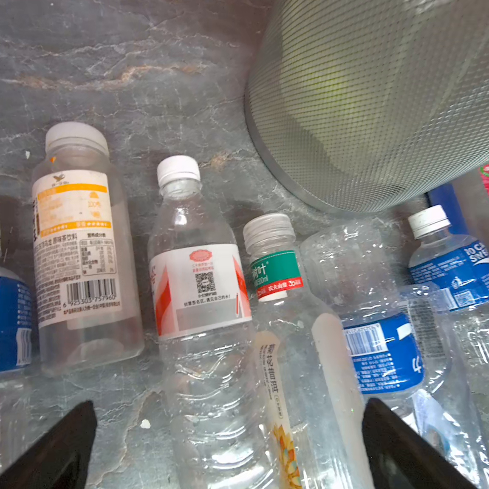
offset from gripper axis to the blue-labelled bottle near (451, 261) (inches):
right: 8.0 / down: 1.4
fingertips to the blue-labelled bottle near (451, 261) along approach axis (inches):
6.6
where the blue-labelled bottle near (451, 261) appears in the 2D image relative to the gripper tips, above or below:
above
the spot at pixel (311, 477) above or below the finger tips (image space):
below
